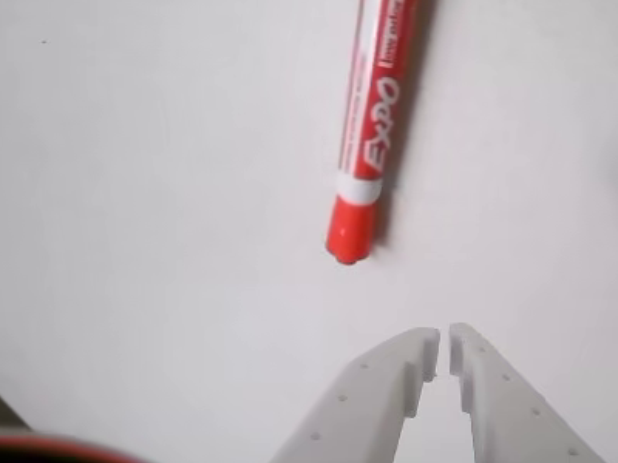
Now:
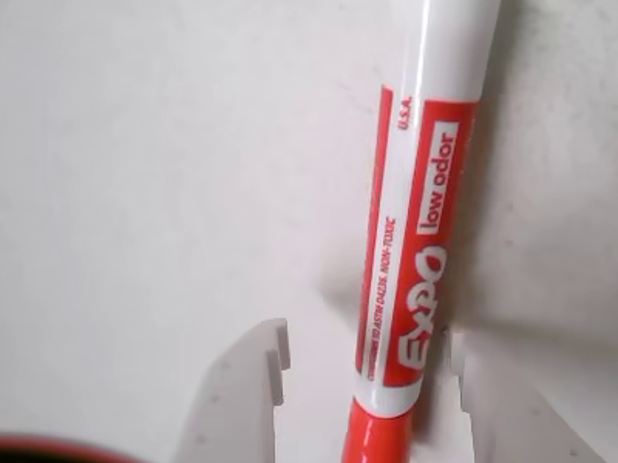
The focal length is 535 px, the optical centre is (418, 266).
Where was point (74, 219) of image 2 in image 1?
[170, 65]
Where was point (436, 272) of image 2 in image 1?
[391, 97]
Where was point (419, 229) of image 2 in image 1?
[380, 62]
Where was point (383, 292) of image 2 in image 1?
[357, 106]
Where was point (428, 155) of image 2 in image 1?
[386, 12]
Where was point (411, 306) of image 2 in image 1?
[374, 118]
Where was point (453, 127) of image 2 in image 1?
out of view
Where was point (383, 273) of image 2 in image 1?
[358, 93]
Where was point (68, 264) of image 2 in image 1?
[162, 99]
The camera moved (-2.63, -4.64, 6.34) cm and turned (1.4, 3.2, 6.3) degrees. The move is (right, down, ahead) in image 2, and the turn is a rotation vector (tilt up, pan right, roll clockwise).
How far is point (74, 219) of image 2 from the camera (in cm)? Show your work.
Match in image 1: (170, 65)
Lens distortion: small
Without the rotation = (170, 65) rotated by (-1.4, -3.2, -6.3) degrees = (114, 105)
Shift in y = 105 - 219 = -114 px
Pixels from centre = 105 - 266 = -161 px
Depth = (focal length * move down - pixels from centre * move ahead) / shift = (535 * (-4.64) - (-161) * 6.34) / (-114) = (-2482.4 - (-1020.74)) / (-114) = -1461.66 / (-114) = 12.8 cm
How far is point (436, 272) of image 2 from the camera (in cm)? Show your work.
Match in image 1: (391, 97)
Lens distortion: small
Without the rotation = (391, 97) rotated by (-1.4, -3.2, -6.3) degrees = (344, 116)
Shift in y = 116 - 272 = -156 px
Pixels from centre = 116 - 266 = -150 px
Depth = (focal length * move down - pixels from centre * move ahead) / shift = (535 * (-4.64) - (-150) * 6.34) / (-156) = (-2482.4 - (-951)) / (-156) = -1531.4 / (-156) = 9.8 cm
